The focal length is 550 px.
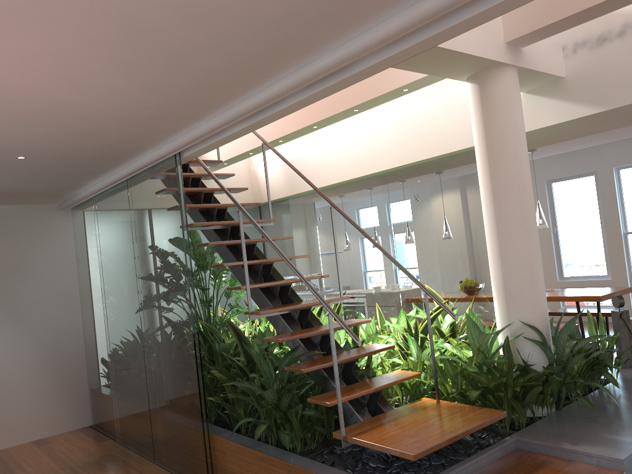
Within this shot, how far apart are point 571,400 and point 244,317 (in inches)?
171

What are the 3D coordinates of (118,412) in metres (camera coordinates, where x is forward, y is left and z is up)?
(4.96, 1.79, -1.59)

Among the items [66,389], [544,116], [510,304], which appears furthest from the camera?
[66,389]

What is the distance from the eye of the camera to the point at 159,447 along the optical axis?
13.9ft

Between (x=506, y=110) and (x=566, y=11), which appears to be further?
(x=506, y=110)

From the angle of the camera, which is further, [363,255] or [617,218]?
[617,218]

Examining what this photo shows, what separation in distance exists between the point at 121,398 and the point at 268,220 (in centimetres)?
209

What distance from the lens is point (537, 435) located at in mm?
3037

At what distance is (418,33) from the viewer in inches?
83.2

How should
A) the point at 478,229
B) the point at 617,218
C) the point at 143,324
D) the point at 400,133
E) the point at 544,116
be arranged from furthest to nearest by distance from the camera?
1. the point at 617,218
2. the point at 400,133
3. the point at 478,229
4. the point at 143,324
5. the point at 544,116

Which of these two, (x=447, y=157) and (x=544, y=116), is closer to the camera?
(x=544, y=116)

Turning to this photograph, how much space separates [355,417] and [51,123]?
7.69ft

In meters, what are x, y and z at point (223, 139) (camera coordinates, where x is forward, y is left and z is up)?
(3.37, 0.57, 0.60)

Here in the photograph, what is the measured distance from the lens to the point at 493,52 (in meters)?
3.38

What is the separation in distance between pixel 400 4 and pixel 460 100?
114 inches

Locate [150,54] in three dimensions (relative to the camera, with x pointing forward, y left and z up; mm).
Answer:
(2140, 645, 713)

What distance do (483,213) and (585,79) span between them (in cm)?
124

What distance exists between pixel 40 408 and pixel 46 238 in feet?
5.60

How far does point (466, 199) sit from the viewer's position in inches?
191

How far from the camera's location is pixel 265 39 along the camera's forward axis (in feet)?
6.93

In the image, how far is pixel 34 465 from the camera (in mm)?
4638

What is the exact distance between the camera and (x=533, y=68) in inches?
144

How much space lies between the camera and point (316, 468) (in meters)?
2.92
